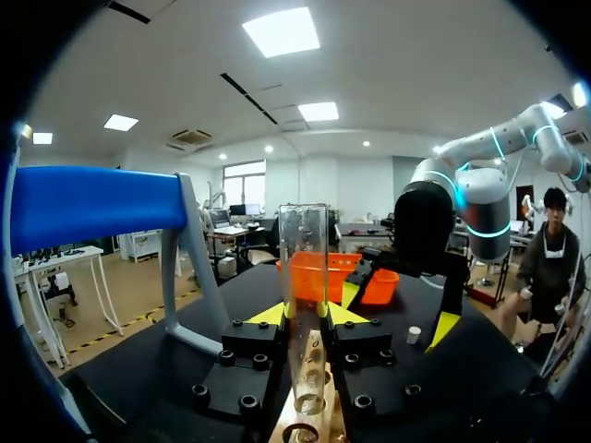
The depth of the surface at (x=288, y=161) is 5.44 meters.
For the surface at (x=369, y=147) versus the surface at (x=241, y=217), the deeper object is the surface at (x=241, y=217).
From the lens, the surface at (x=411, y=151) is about 4.26 meters away.
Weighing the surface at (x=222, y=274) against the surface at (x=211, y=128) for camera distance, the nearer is the surface at (x=222, y=274).
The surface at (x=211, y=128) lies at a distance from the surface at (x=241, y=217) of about 2.98 meters.
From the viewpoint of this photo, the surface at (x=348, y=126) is 3.43 meters away.
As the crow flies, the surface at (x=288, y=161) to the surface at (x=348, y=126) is 2.41 meters.
